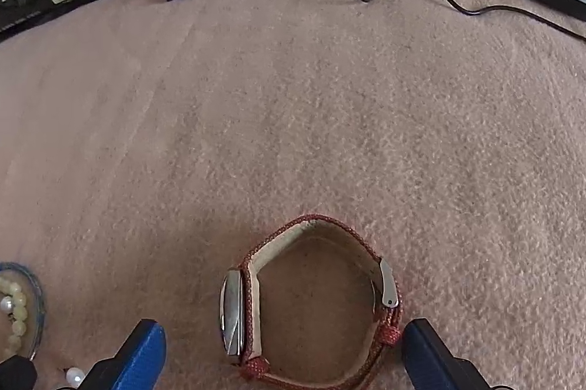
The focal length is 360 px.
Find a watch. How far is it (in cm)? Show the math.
Pixel: (240, 319)
Edges: (249, 378), (375, 252)
Apparent span = sqrt((375 - 249)**2 + (378 - 252)**2) = 178 px
Actual span ~ 5.6 cm
Distance = focal length * actual span / apparent span = 360 * 5.6 / 178 = 11.3 cm
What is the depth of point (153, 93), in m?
0.181
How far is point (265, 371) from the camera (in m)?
0.104
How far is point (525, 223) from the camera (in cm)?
12.5
